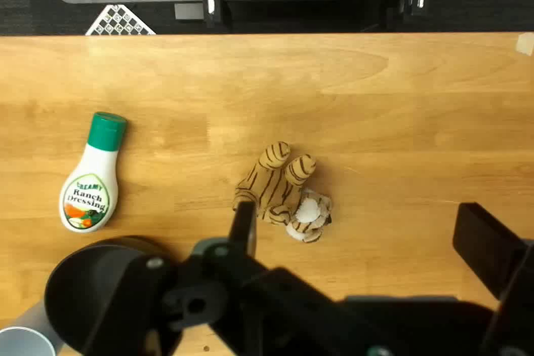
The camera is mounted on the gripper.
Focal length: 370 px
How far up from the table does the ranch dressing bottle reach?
Around 1.7 inches.
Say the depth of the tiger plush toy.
Around 17.4 inches.
